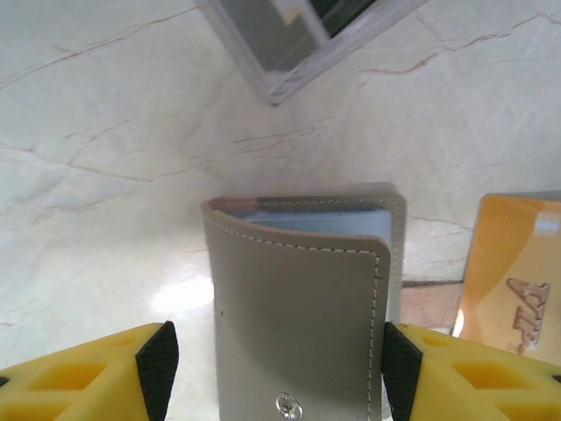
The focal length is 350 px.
The TCP must translate sideways to align with the grey card holder at (298, 307), by 6 millimeters to the right.
The approach-axis offset between the TCP and the grey card holder at (298, 307) is 7 millimeters.
The vertical component of the grey card holder at (298, 307)'s offset from the gripper axis, in the wrist image, is 6 millimeters up.
